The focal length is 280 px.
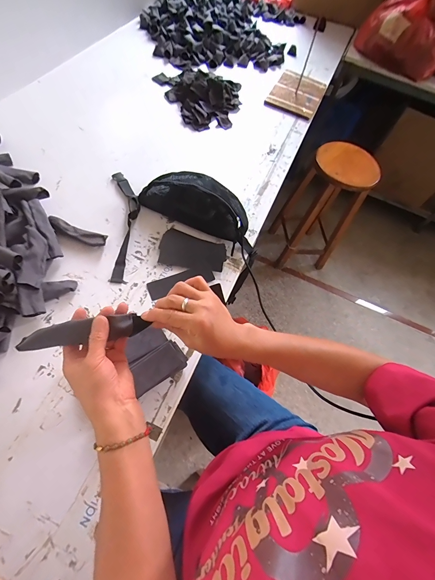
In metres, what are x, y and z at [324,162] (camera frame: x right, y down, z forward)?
(0.501, -0.601, 1.310)

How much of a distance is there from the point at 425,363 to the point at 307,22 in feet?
6.01

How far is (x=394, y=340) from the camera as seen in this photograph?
60.22 inches

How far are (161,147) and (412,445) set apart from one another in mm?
876

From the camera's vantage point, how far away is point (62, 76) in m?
0.96

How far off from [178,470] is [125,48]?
5.459 ft

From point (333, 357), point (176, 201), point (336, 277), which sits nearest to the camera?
point (333, 357)

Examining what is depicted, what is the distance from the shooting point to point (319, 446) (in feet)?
1.08

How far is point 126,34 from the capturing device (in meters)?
1.12

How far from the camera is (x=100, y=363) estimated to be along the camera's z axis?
1.108 feet

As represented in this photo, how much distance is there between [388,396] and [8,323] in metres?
0.64

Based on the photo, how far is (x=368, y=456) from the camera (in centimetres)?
28.5

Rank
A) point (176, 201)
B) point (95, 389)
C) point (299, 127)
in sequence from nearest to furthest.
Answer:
point (95, 389) → point (176, 201) → point (299, 127)

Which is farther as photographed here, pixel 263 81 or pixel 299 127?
pixel 263 81

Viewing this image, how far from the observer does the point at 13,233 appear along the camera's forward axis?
59.5 cm

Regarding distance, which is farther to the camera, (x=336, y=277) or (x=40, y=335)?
(x=336, y=277)

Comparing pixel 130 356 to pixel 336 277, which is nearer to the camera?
pixel 130 356

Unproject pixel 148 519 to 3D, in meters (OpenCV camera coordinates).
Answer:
(-0.077, 0.257, 0.312)

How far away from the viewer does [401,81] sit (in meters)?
1.24

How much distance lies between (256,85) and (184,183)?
0.74 metres

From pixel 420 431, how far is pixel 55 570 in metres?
0.51

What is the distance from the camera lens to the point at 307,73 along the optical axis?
3.780 feet

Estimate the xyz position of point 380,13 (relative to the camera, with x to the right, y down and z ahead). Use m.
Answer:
(0.657, -1.119, 1.124)
